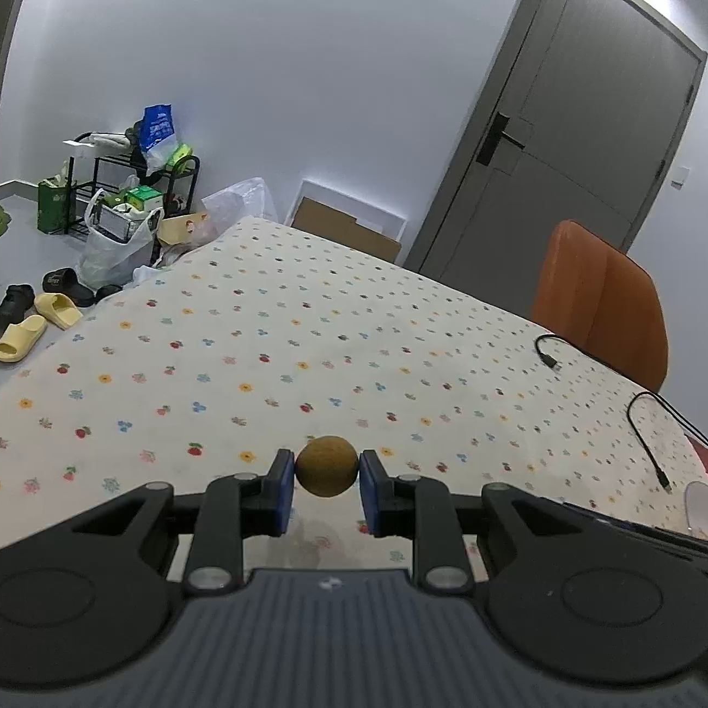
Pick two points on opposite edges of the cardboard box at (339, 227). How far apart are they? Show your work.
Physical size: about 45.2 cm
Endpoints: (295, 210), (399, 250)
Apparent size = sqrt((399 - 295)^2 + (250 - 210)^2) = 111 px
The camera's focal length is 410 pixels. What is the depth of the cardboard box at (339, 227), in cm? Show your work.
Depth = focal length * physical size / apparent size = 410 * 45.2 / 111 = 167.0 cm
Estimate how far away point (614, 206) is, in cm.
132.3
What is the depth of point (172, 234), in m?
1.478
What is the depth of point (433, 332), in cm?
37.1
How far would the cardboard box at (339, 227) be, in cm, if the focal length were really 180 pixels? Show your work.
Depth = focal length * physical size / apparent size = 180 * 45.2 / 111 = 73.3 cm
